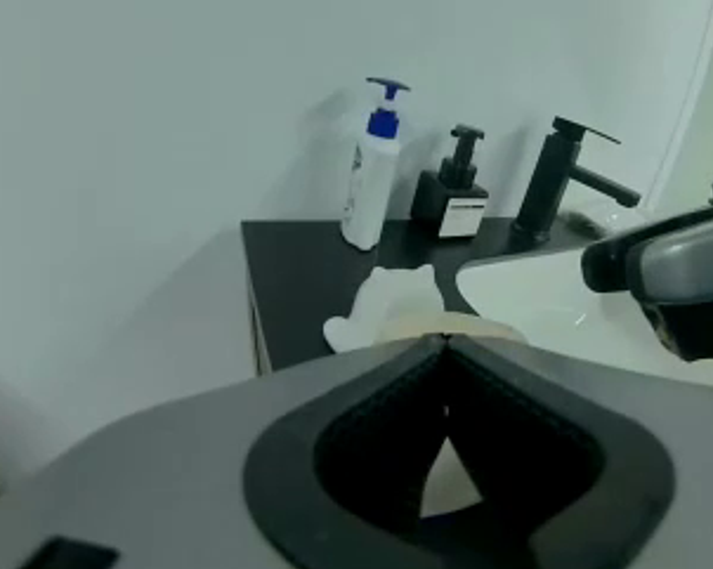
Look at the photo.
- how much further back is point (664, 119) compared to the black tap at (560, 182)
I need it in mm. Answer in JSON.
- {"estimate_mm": 140}
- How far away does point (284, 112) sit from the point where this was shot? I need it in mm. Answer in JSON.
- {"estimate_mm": 329}
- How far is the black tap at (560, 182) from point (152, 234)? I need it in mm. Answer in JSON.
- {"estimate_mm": 511}
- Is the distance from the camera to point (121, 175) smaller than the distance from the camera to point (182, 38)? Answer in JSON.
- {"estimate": false}
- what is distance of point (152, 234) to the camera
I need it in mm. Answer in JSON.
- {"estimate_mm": 366}
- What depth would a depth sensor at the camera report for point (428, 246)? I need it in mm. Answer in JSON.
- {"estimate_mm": 410}
